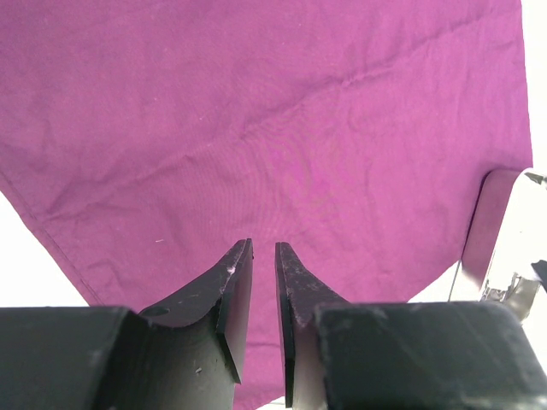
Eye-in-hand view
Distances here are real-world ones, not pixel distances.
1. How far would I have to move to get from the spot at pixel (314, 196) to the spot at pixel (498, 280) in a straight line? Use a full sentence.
The 3D distance between the spot at pixel (314, 196) and the spot at pixel (498, 280) comes to 33.5 cm.
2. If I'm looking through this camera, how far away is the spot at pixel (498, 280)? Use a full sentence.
The spot at pixel (498, 280) sits 48.7 cm from the camera.
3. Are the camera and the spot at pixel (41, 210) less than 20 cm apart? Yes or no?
No
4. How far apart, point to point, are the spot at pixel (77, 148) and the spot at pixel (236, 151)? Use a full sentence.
The actual distance between the spot at pixel (77, 148) and the spot at pixel (236, 151) is close to 13.1 cm.
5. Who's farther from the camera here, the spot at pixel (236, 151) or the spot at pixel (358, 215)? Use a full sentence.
Ranking the spot at pixel (236, 151) and the spot at pixel (358, 215) by depth, the farther comes out as the spot at pixel (358, 215).
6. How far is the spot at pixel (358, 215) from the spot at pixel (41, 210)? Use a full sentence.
Taking depth into account, the spot at pixel (358, 215) and the spot at pixel (41, 210) are 31.0 cm apart.
